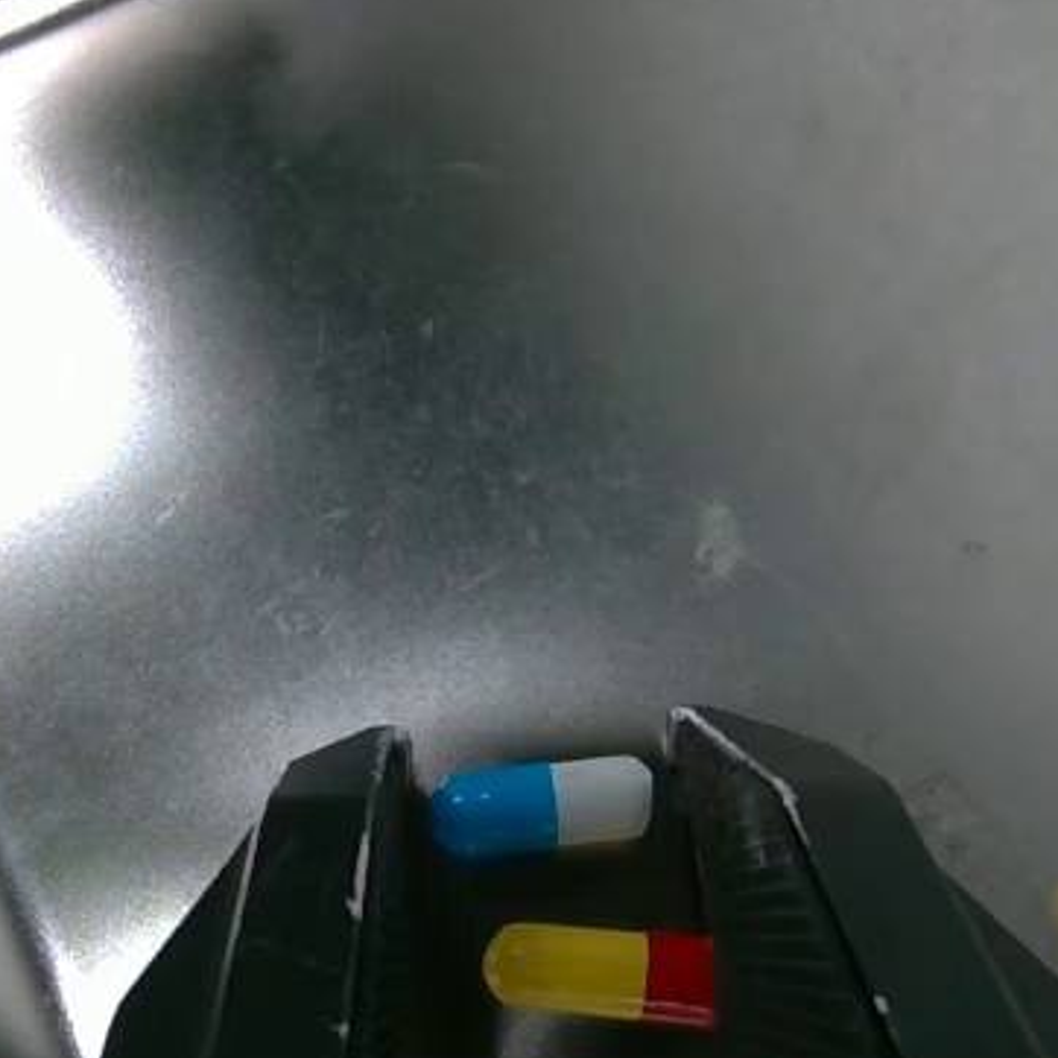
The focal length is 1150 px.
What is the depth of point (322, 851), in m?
0.076
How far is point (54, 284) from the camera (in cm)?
12.0
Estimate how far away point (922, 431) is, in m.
0.112
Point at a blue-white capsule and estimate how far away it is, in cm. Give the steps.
Position in the image: (521, 811)
Edges: (432, 818), (650, 795)
Size in the image = √((650 − 432)² + (818 − 795)²) = 219 px
Real size ≈ 2.0 cm
Depth = focal length × real size ÷ size in the image = 1150 × 2.0 ÷ 219 = 10.5 cm
